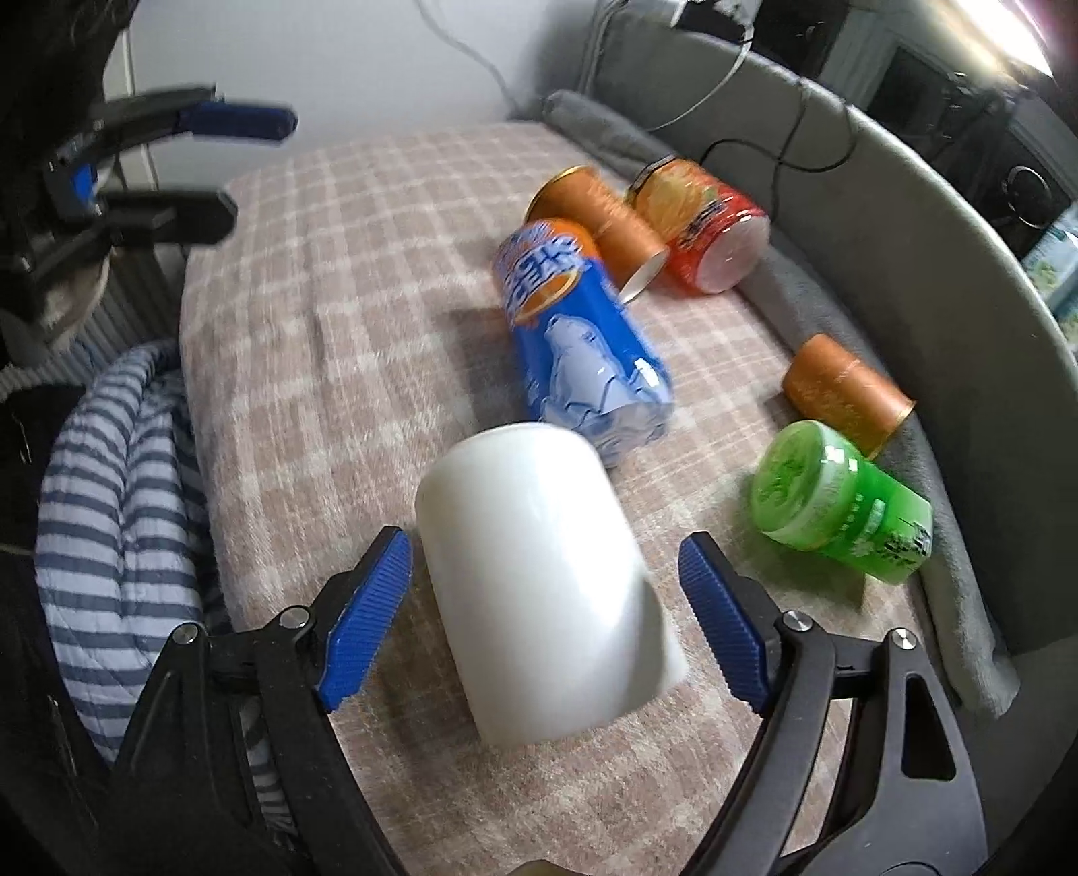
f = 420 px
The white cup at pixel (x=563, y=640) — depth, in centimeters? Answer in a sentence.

Along the camera's viewing axis, the white cup at pixel (x=563, y=640) is 9.6 centimeters out.

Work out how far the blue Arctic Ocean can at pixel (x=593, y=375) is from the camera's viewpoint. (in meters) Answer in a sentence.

Along the camera's viewing axis, the blue Arctic Ocean can at pixel (x=593, y=375) is 0.161 meters out.

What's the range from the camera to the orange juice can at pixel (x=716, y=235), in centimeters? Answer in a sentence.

The distance between the lens and the orange juice can at pixel (x=716, y=235) is 24.5 centimeters.

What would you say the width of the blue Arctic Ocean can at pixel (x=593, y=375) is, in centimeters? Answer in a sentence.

Side to side, the width of the blue Arctic Ocean can at pixel (x=593, y=375) is about 5.2 centimeters.

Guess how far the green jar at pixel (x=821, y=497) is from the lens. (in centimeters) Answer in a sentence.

From the lens, the green jar at pixel (x=821, y=497) is about 15.8 centimeters away.

